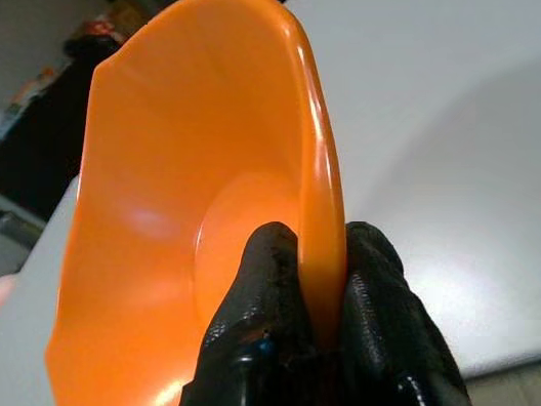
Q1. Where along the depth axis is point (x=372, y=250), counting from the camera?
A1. about 74 millimeters

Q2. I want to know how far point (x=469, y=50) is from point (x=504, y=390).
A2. about 256 millimeters

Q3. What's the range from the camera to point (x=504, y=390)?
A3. about 175 millimeters

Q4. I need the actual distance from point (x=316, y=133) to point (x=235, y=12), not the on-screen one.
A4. about 52 millimeters

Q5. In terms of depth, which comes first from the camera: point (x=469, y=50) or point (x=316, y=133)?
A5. point (x=316, y=133)

